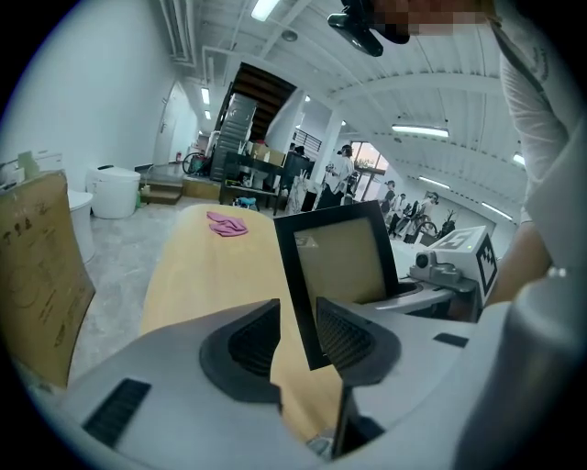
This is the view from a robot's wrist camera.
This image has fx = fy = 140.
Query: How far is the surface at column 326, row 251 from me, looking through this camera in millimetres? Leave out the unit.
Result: 122
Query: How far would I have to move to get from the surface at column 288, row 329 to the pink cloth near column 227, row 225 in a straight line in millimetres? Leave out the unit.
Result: 460
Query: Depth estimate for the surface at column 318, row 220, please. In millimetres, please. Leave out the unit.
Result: 123
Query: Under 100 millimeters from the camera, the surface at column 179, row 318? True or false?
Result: False
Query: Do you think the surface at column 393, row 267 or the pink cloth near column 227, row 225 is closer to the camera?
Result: surface at column 393, row 267
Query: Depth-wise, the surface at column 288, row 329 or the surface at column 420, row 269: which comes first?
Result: surface at column 420, row 269
